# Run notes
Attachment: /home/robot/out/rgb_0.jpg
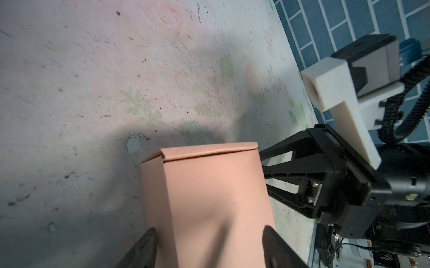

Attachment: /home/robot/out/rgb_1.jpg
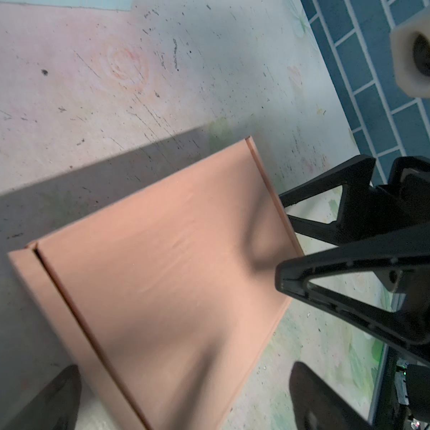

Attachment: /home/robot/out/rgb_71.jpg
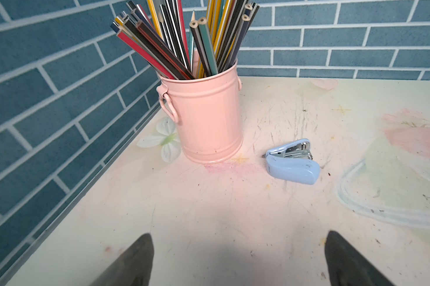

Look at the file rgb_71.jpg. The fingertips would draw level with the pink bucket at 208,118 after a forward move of 0.149 m.
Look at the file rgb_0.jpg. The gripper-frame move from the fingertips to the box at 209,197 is 0.001 m right, 0.014 m up and 0.015 m forward.
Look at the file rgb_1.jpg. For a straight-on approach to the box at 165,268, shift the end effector 0.007 m left and 0.026 m up.
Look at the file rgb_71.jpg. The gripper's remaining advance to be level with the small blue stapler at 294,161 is 0.126 m.
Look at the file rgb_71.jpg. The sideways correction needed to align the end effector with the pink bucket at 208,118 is 0.032 m left.
